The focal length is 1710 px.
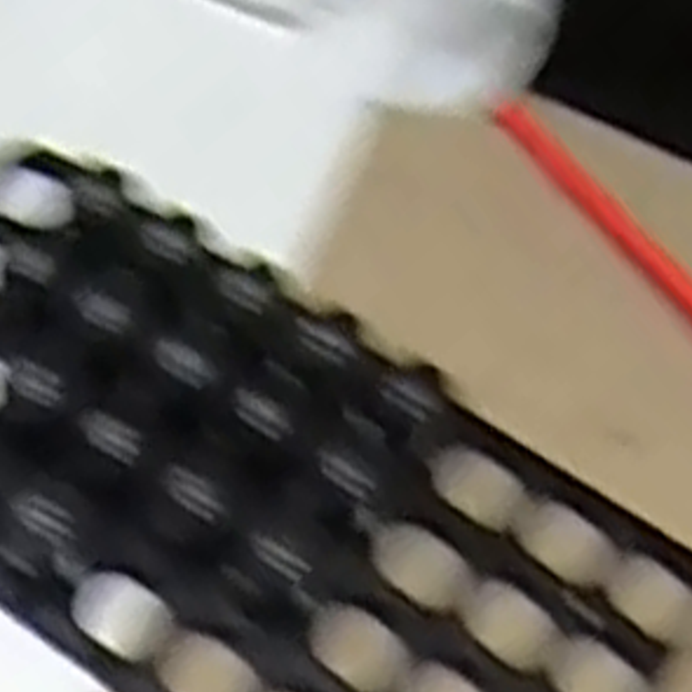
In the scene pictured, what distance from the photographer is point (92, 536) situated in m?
0.36

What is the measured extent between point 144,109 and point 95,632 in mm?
406

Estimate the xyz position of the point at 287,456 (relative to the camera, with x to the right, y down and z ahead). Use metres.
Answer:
(-0.013, 0.023, 0.362)

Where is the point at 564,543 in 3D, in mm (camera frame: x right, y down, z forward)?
(47, 43, 378)

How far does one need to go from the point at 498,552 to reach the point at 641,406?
0.158 ft

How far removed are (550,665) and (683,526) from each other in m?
0.05

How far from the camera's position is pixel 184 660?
1.155 feet

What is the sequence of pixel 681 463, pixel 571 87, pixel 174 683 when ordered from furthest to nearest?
pixel 571 87 → pixel 681 463 → pixel 174 683

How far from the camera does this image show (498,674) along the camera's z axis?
36.0cm

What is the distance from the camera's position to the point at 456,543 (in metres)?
0.37

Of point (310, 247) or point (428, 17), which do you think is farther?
point (428, 17)

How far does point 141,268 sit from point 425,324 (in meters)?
0.07

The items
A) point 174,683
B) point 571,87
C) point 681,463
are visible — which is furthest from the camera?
point 571,87

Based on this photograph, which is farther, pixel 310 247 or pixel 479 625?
pixel 310 247

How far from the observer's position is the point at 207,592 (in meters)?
0.36

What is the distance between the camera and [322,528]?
1.184ft

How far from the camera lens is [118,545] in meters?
0.36

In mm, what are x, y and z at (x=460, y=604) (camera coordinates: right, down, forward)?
(24, 55, 366)

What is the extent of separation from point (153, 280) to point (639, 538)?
121 mm

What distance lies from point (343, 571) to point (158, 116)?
0.40 m

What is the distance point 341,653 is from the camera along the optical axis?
357 mm

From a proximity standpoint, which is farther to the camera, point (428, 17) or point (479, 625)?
point (428, 17)

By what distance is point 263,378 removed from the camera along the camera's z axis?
0.37 metres
